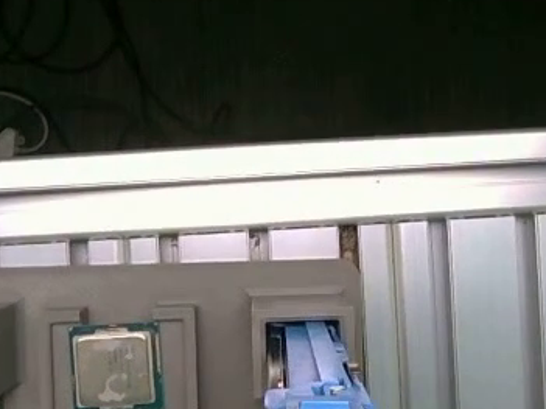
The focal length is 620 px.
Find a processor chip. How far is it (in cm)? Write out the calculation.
Pixel: (115, 360)
Endpoints: (74, 371), (159, 366)
Size in pixels = sqrt((159 - 74)^2 + (371 - 366)^2) = 85 px
True size: about 3.5 cm
Distance from the camera = focal length * true size / size in pixels = 620 * 3.5 / 85 = 25.5 cm
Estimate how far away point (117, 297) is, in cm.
26.2
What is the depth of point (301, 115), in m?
1.099
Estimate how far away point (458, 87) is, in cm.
111.1
